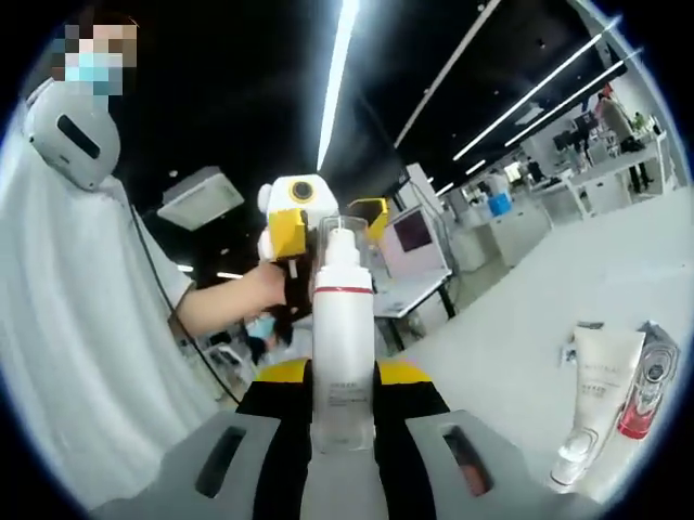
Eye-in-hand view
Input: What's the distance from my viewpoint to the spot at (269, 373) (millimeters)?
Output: ~91 millimeters.
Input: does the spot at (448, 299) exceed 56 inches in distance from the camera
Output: No.
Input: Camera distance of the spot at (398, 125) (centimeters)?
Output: ~320 centimeters.
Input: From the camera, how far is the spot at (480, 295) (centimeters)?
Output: ~235 centimeters.
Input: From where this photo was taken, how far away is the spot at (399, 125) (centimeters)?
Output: ~320 centimeters.
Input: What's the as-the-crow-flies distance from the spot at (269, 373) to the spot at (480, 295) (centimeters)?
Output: ~282 centimeters.
